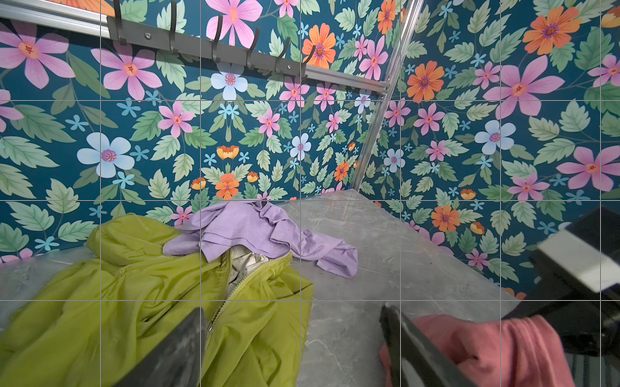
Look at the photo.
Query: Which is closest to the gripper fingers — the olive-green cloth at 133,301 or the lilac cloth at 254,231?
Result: olive-green cloth
